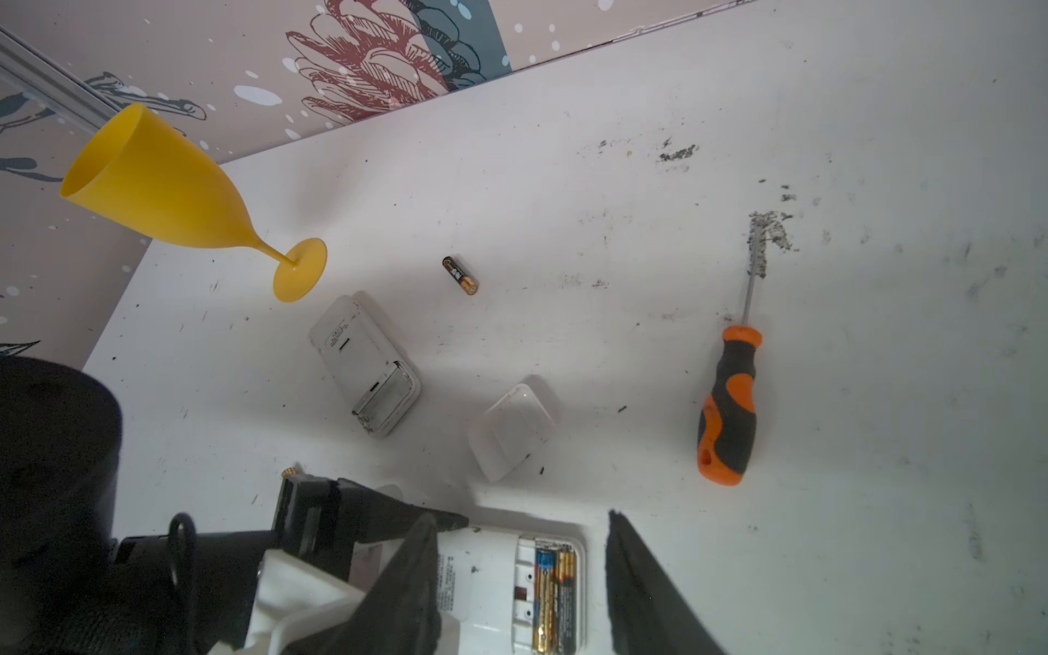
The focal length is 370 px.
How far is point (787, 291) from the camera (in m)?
0.219
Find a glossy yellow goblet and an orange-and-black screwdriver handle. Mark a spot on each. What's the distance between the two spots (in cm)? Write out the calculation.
Glossy yellow goblet: pixel (143, 178), depth ≈ 26.1 cm
Orange-and-black screwdriver handle: pixel (729, 412), depth ≈ 18.6 cm
Difference in the image plane ≈ 39.9 cm
Depth difference = 26.1 - 18.6 = 7.5 cm
Distance = √(difference in the image plane² + depth difference²) = √(39.9² + 7.5²) = 40.6 cm
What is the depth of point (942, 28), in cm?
24.2
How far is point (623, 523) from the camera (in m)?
0.087
